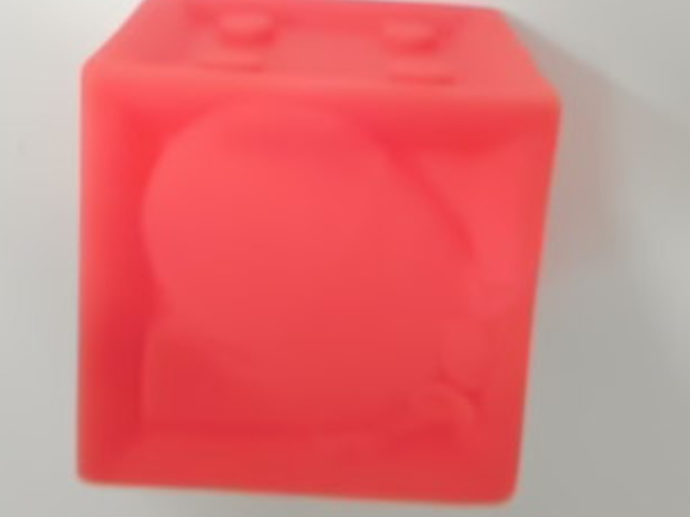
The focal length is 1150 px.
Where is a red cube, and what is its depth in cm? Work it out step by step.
Position in the image: (315, 187)
Endpoints: (83, 232), (538, 258)
Span in the image = sqrt((538 - 83)^2 + (258 - 232)^2) = 456 px
Actual span ≈ 5.3 cm
Depth = focal length * actual span / span in the image = 1150 * 5.3 / 456 = 13.4 cm
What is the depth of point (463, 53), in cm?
14.9
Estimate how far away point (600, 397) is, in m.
0.198
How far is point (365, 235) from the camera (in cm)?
13.5
